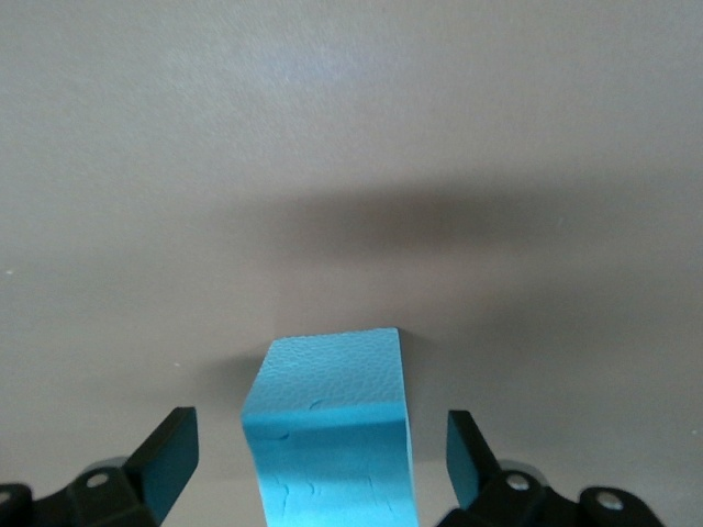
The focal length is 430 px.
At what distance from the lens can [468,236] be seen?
0.187m

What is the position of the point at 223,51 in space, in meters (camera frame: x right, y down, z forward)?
(-0.053, -0.086, 0.170)

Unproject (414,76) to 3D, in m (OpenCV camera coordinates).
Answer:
(0.024, -0.076, 0.170)

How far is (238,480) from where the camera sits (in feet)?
0.751

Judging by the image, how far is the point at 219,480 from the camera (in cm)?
23.0

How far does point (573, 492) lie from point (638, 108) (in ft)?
0.626

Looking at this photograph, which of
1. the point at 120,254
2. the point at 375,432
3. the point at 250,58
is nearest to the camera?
the point at 375,432

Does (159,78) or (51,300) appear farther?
(51,300)

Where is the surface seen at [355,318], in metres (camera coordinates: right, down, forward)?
(0.001, 0.025, 0.200)

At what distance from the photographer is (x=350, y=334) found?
199 millimetres

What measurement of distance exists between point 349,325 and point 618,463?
0.157m

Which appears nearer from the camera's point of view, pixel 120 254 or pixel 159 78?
pixel 159 78

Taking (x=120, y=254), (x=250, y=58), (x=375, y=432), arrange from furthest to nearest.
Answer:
(x=120, y=254) → (x=250, y=58) → (x=375, y=432)

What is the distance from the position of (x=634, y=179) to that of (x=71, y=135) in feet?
0.788

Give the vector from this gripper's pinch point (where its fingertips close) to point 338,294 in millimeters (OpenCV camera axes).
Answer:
(4, -46, 33)

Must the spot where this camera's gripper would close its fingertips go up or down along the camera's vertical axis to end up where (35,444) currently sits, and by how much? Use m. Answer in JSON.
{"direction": "down", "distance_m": 0.037}

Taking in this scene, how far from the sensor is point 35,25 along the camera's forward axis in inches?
6.70

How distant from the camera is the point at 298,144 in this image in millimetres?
179

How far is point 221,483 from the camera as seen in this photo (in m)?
0.230

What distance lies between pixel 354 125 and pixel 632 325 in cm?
15.5

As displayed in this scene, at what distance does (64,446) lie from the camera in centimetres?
22.8

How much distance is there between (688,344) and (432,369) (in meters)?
0.119

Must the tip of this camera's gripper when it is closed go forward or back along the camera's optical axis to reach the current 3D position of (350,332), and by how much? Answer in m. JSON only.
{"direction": "forward", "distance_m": 0.038}

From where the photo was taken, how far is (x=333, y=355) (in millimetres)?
183

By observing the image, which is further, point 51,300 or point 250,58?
point 51,300

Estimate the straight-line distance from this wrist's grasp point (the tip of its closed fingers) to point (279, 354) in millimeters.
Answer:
40

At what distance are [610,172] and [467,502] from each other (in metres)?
0.142
